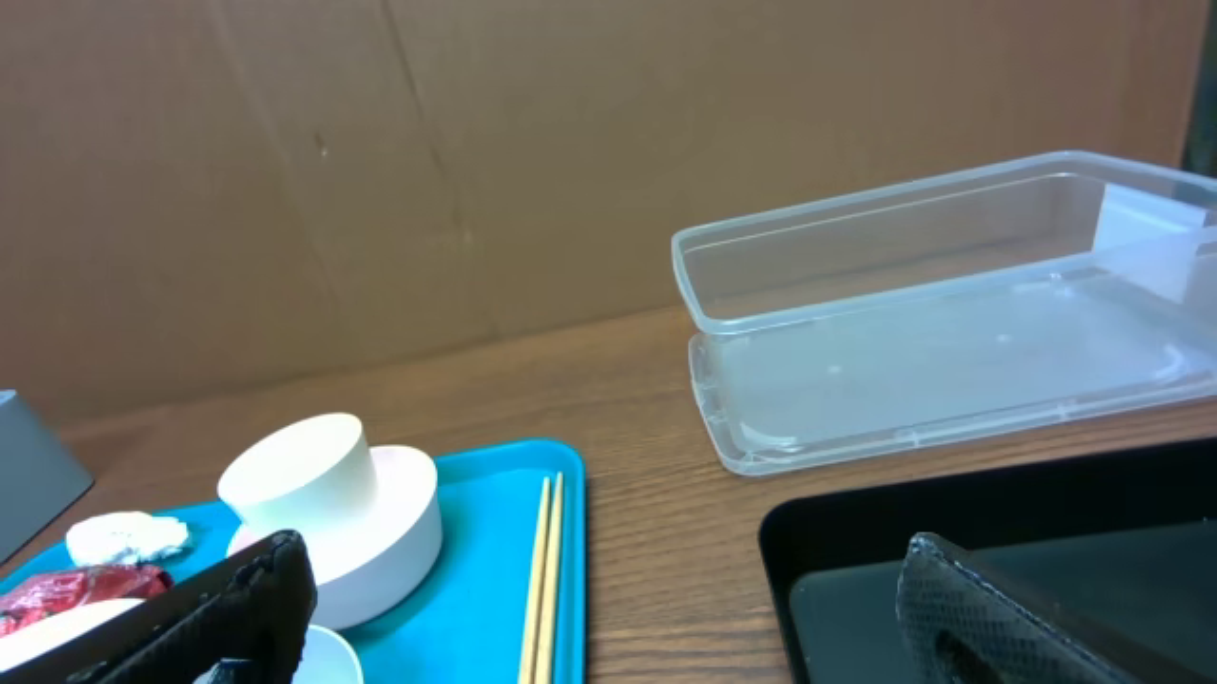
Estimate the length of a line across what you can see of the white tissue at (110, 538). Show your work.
Real span ~ 8.4 cm
Opposite edges: (67, 540), (186, 535)
Span in the image = sqrt((186 - 67)**2 + (540 - 535)**2) = 119 px
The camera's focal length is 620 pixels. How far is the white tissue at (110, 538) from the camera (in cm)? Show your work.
Distance from the camera = focal length * real span / span in the image = 620 * 8.4 / 119 = 43.8 cm
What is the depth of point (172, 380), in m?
0.682
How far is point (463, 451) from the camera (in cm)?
47.9
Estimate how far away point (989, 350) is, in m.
0.353
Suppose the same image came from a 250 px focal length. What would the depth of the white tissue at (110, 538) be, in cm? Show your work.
Distance from the camera = focal length * real span / span in the image = 250 * 8.4 / 119 = 17.6 cm
